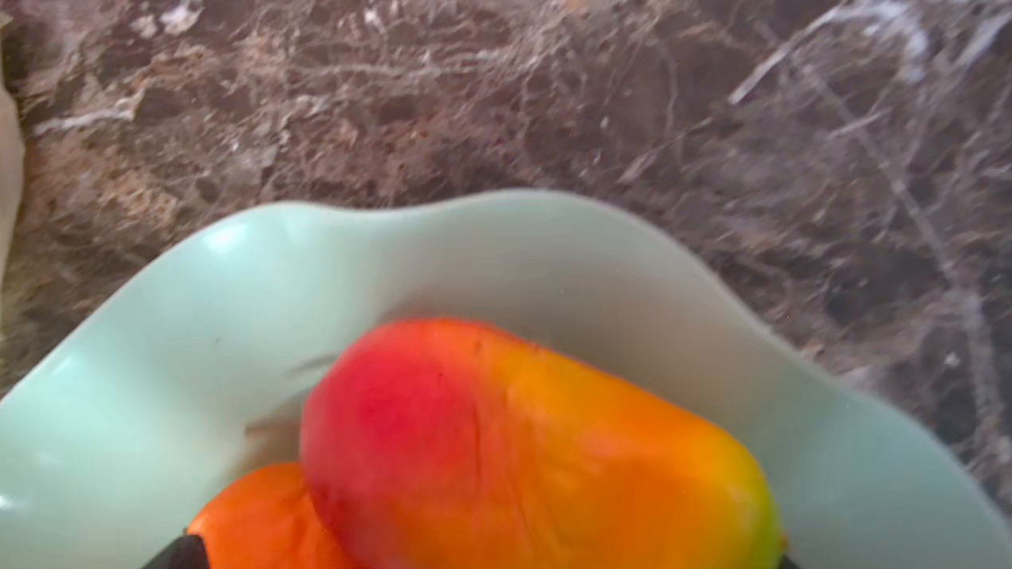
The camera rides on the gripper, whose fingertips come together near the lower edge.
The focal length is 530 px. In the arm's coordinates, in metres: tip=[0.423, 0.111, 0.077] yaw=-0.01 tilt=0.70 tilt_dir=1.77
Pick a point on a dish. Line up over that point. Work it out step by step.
Dish: at (172, 360)
Where the gripper would land: (503, 490)
Gap right in the picture ≈ -0.073 m
Gap up in the picture ≈ 0.033 m
Picture right, in the arm's axes = (cos(yaw), sin(yaw)) = (cos(-0.01), sin(-0.01)) = (1.000, -0.010)
Picture up, in the arm's axes = (-sin(yaw), cos(yaw)) = (0.010, 1.000)
Move = gap right · picture right + gap up · picture up = -0.073 · (1.000, -0.010) + 0.033 · (0.010, 1.000) = (-0.073, 0.034) m
New position = tip + move = (0.423, 0.111) + (-0.073, 0.034) = (0.350, 0.145) m
Length of the move = √((-0.073)² + 0.034²) = 0.081 m
Lined up before the move (within 0.02 m)? 0.081 ≥ 0.02, so no
